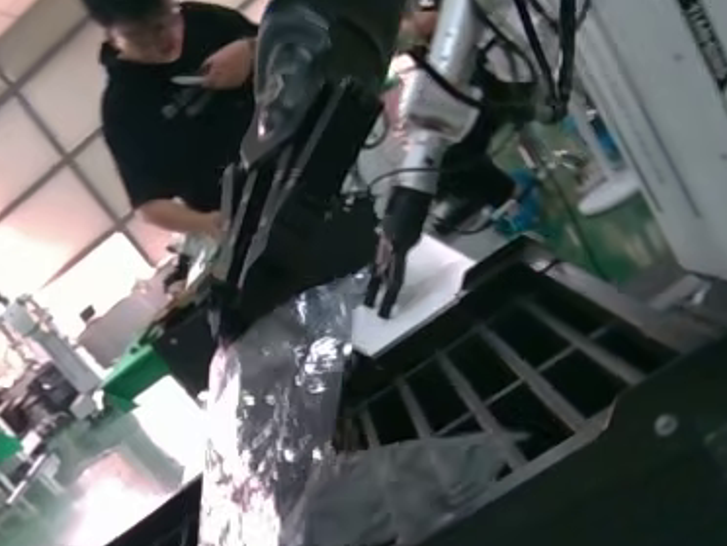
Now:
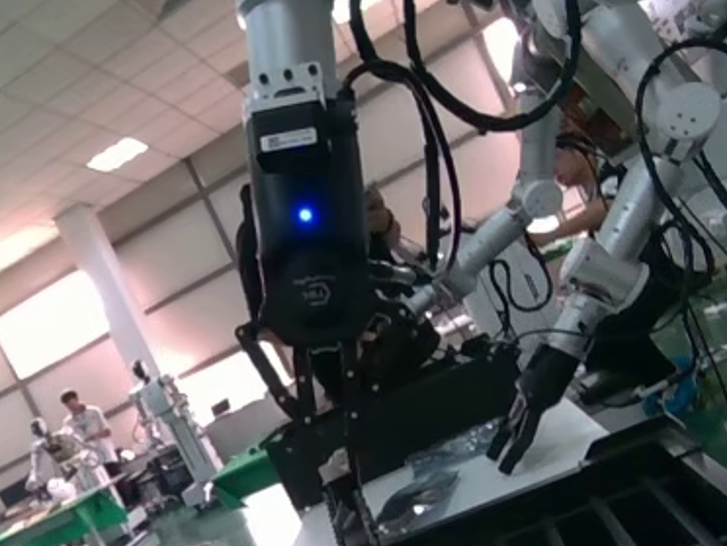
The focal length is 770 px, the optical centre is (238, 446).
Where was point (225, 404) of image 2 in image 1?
[91, 309]
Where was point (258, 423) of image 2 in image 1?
[130, 322]
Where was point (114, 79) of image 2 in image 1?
out of view
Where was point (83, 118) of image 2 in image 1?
out of view
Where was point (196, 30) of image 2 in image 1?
out of view
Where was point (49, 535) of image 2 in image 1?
out of view
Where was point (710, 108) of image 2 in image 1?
out of view
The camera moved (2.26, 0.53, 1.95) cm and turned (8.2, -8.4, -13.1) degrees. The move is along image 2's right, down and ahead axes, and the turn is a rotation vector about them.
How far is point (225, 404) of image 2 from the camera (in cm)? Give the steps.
Same point in image 1: (91, 309)
Lens distortion: small
With the camera's turn undone = (91, 309) rotated by (-8.2, 8.4, 13.1) degrees = (228, 405)
Shift in x = 228 - 225 = 3 px, too small to triangulate
Estimated depth ≈ 754.6 cm
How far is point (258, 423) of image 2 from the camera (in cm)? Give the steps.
Same point in image 1: (130, 322)
Lens distortion: small
With the camera's turn undone = (130, 322) rotated by (-8.2, 8.4, 13.1) degrees = (261, 425)
Shift in x = 261 - 258 = 3 px, too small to triangulate
Estimated depth ≈ 703.2 cm
